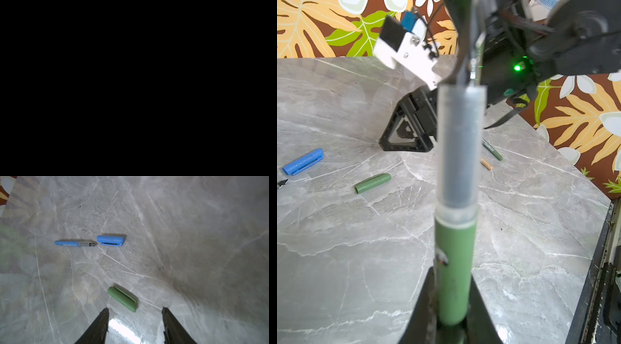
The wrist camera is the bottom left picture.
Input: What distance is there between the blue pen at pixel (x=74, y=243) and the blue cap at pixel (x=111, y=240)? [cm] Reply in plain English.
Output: Straight-line distance, the blue pen at pixel (x=74, y=243) to the blue cap at pixel (x=111, y=240): 9.3cm.
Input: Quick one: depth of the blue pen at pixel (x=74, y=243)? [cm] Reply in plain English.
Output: The blue pen at pixel (x=74, y=243) sits 20.8cm from the camera.
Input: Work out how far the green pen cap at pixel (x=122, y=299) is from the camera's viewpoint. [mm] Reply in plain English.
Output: The distance between the lens and the green pen cap at pixel (x=122, y=299) is 159mm.
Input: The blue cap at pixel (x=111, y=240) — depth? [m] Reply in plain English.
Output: The depth of the blue cap at pixel (x=111, y=240) is 0.179m.
